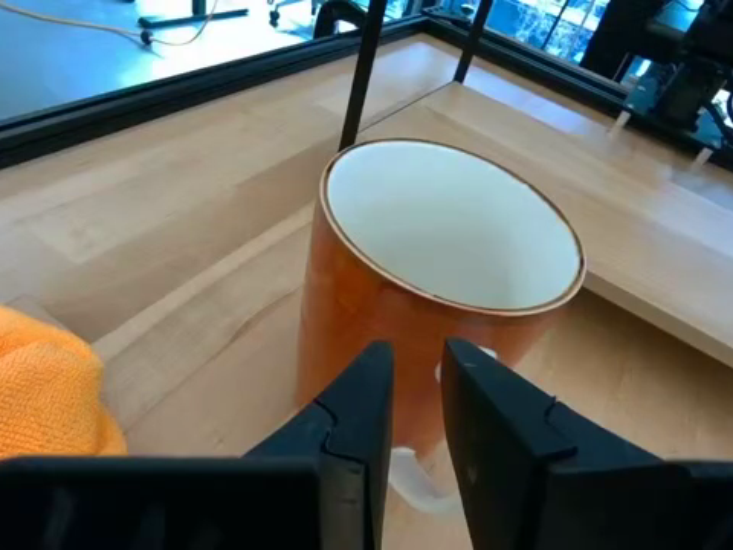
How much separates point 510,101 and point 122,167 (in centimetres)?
46.9

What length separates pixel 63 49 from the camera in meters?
2.118

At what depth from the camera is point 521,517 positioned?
6.3cm

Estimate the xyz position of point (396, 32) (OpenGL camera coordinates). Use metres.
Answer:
(0.041, 0.337, -0.689)

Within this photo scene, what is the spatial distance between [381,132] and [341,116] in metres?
0.120

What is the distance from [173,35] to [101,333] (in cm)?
272.1

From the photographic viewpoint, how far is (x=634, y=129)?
0.654 metres

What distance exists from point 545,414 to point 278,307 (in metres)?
0.226

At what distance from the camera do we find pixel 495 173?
0.206m

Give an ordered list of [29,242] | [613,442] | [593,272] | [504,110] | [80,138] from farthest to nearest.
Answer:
[504,110], [80,138], [593,272], [29,242], [613,442]

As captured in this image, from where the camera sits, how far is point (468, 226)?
186mm

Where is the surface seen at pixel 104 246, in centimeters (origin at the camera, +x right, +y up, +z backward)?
(-15.1, 1.6, -28.2)

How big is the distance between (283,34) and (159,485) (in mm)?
3227

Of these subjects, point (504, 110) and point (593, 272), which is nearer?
point (593, 272)

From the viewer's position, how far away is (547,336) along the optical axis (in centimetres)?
32.2

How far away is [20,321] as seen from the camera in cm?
21.1

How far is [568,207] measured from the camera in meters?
0.356

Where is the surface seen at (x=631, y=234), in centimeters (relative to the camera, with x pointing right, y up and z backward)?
(18.8, 2.9, -35.0)

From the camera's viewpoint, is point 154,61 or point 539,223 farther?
point 154,61

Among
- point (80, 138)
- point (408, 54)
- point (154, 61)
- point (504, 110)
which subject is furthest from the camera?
point (154, 61)

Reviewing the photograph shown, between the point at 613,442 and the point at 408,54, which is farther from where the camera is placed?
the point at 408,54

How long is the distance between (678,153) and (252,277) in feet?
1.938

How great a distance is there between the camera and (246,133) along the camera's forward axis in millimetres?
409
